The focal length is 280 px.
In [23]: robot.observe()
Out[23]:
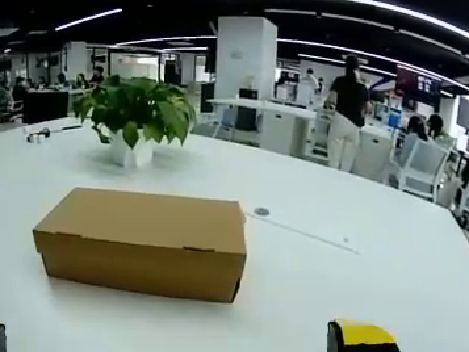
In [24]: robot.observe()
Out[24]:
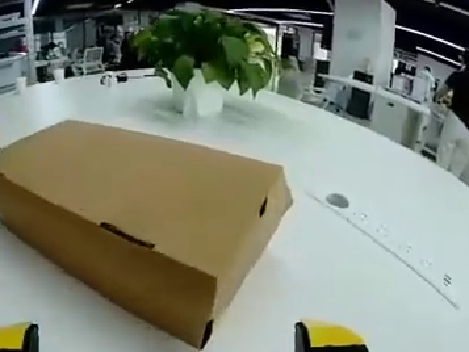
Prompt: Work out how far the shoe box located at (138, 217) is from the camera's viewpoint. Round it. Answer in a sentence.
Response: The distance from the camera to the shoe box located at (138, 217) is 16 centimeters.

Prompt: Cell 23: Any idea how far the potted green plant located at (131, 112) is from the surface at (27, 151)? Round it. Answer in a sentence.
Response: The estimated distance from the surface at (27, 151) to the potted green plant located at (131, 112) is 59 centimeters.

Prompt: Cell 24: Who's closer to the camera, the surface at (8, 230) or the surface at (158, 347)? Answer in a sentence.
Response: Comparing how far the surface at (8, 230) and the surface at (158, 347) are from the camera, the nearer is the surface at (158, 347).

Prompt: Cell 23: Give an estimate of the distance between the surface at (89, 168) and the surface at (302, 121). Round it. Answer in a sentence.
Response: distance from the surface at (89, 168) to the surface at (302, 121) is roughly 301 centimeters

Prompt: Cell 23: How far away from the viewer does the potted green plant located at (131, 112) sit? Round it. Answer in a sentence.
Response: The camera sees the potted green plant located at (131, 112) at a depth of 74 centimeters.

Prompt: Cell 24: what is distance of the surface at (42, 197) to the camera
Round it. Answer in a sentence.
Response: The camera sees the surface at (42, 197) at a depth of 17 centimeters.

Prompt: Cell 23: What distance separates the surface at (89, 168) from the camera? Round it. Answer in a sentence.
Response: The depth of the surface at (89, 168) is 79 centimeters.

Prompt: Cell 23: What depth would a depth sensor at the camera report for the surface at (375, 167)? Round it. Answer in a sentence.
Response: The surface at (375, 167) appears at a camera distance of 274 centimeters.

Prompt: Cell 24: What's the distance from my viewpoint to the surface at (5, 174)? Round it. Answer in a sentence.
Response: The surface at (5, 174) appears at a camera distance of 19 centimeters.

